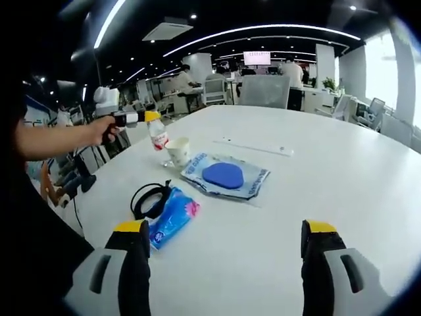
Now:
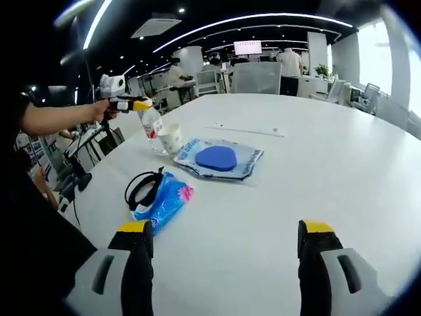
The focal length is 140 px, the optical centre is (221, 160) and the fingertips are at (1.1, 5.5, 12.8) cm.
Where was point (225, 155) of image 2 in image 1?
[232, 173]
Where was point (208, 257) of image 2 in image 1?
[211, 272]
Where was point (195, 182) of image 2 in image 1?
[201, 198]
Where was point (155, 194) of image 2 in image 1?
[163, 209]
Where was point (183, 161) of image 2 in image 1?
[190, 176]
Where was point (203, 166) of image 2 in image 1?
[210, 183]
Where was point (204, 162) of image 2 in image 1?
[211, 179]
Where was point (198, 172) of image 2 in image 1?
[206, 188]
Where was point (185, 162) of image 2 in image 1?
[192, 176]
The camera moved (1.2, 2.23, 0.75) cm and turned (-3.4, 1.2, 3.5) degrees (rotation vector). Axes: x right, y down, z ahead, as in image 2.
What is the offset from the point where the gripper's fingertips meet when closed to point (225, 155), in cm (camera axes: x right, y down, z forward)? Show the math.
Match in image 1: (232, 173)
Lens distortion: small
With the camera's turn undone = (232, 173) rotated by (3.4, -1.2, -3.5) degrees = (230, 164)
Shift in y = 164 - 155 = 9 px, too small to triangulate
Depth ~ 34.3 cm
Right of the camera = (x - centre x) * depth / focal length = (225 - 221) * 34.3 / 140 = 1.0 cm
Down from the camera = (y - centre y) * depth / focal length = (155 - 160) * 34.3 / 140 = -1.2 cm
Offset = (right, down, depth) - fingertips = (1.0, -1.2, 34.3) - (1.1, 5.5, 12.8) = (-0.1, -6.7, 21.5) cm
Would the fingertips close on that exact spot? no
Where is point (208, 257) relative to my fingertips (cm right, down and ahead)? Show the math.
Match in image 1: (211, 272)
Lens distortion: too large to triangulate
Depth ~ 17.4 cm
Right of the camera ~ -2.1 cm
Down from the camera ~ 14.6 cm
Offset = (right, down, depth) - fingertips = (-2.1, 14.6, 17.4) - (1.1, 5.5, 12.8) = (-3.2, 9.1, 4.6) cm
Would the fingertips close on that exact spot? no
